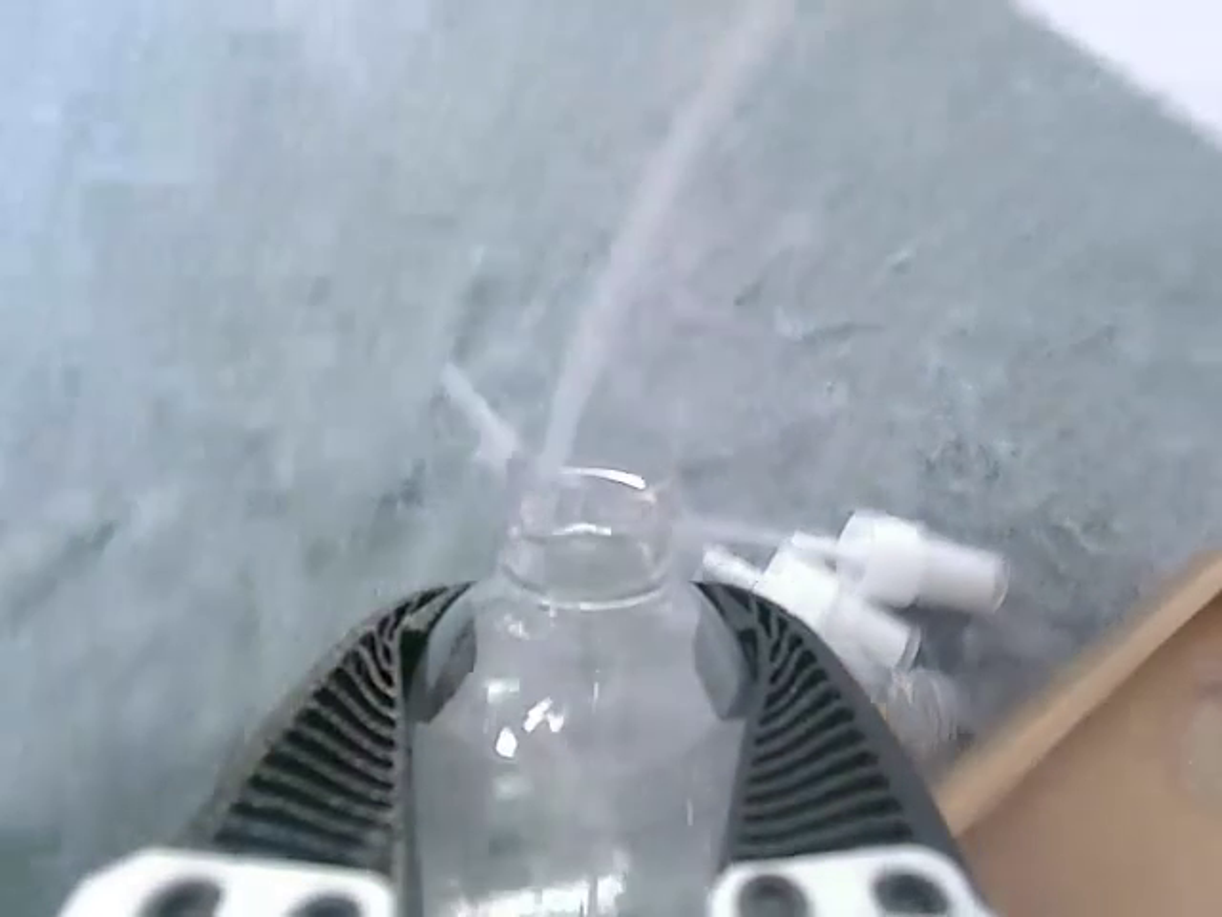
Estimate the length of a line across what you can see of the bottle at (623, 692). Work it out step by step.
True size ≈ 4.2 cm
Opposite edges: (411, 692), (743, 692)
Size in pixels = 743 - 411 = 332 px
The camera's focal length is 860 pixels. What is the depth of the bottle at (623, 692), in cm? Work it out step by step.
Depth = focal length * true size / size in pixels = 860 * 4.2 / 332 = 10.9 cm
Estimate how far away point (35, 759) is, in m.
0.198
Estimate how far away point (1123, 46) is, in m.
0.369
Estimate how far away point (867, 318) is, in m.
0.286
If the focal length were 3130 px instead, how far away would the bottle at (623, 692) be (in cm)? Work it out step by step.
Depth = focal length * true size / size in pixels = 3130 * 4.2 / 332 = 39.6 cm
